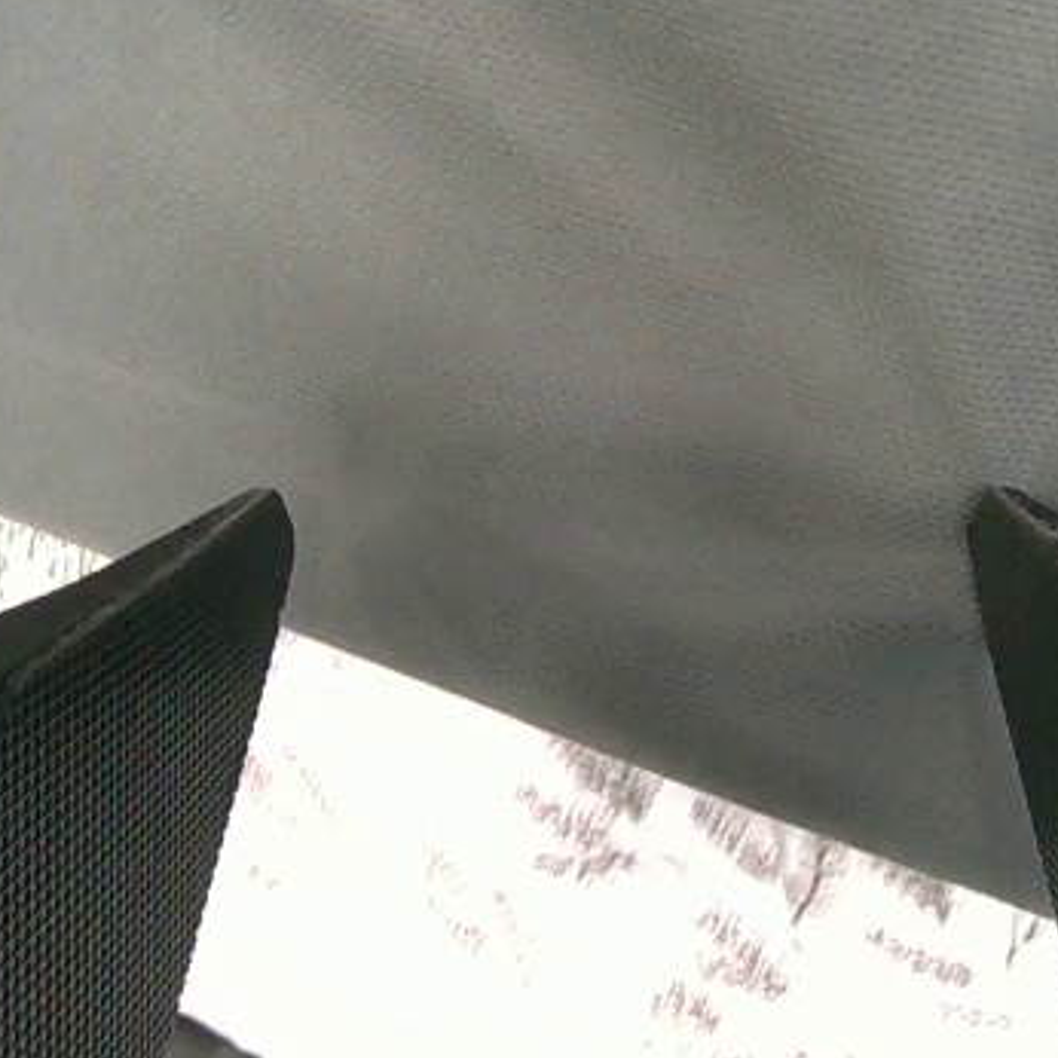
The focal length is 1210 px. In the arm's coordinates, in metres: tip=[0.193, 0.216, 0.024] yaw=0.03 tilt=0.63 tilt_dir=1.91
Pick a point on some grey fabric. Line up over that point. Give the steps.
Grey fabric: at (622, 123)
Spot straight below the gripper: (651, 482)
Gap right in the image ≈ -0.004 m
Gap up in the image ≈ 0.047 m
Image right, in the arm's axes = (cos(yaw), sin(yaw)) = (cos(0.03), sin(0.03)) = (1.000, 0.030)
Image up, in the arm's axes = (-sin(yaw), cos(yaw)) = (-0.030, 1.000)
Move = gap right × image right + gap up × image up = -0.004 × (1.000, 0.030) + 0.047 × (-0.030, 1.000) = (-0.005, 0.047) m
Target = tip + move = (0.193, 0.216) + (-0.005, 0.047) = (0.188, 0.263) m
Length of the move = √((-0.005)² + 0.047²) = 0.047 m
Lined up before moving (within 0.02 m)? 0.047 ≥ 0.02, so no
